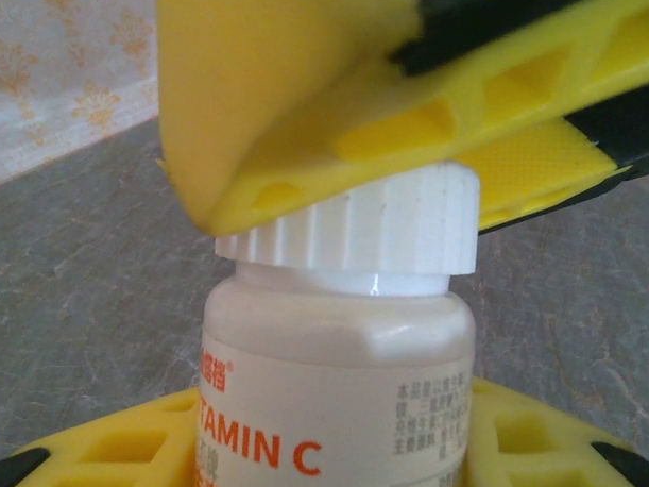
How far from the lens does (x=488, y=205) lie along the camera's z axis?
8.4 cm

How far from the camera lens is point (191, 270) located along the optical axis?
1.105 ft

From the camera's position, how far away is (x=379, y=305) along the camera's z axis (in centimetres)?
5.7

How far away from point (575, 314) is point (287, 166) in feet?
1.13

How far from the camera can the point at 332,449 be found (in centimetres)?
5.4

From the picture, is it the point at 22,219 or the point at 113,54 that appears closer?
the point at 22,219

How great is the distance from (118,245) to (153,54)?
285mm

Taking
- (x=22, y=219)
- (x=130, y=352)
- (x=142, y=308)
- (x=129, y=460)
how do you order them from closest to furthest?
(x=129, y=460) → (x=130, y=352) → (x=142, y=308) → (x=22, y=219)

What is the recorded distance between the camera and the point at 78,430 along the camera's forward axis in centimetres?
6.7

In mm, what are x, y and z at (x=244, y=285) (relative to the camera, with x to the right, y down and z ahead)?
(-12, 6, 63)

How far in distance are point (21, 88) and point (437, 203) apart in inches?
19.22

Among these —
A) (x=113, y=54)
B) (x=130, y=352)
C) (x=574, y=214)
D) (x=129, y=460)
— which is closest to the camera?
(x=129, y=460)

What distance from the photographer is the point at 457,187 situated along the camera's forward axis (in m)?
0.06

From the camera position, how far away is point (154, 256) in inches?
13.62

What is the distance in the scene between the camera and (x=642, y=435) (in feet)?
0.83

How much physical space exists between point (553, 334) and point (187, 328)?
10.49 inches

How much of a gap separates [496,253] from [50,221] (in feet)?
1.32

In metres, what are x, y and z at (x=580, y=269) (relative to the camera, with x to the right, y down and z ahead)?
(0.223, 0.023, 0.362)

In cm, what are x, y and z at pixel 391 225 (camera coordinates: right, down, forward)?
(0.9, -0.2, 5.6)

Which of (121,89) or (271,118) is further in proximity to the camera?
(121,89)

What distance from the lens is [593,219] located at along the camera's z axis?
418 millimetres

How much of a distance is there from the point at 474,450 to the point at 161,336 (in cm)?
26.7

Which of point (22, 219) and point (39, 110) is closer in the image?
point (22, 219)
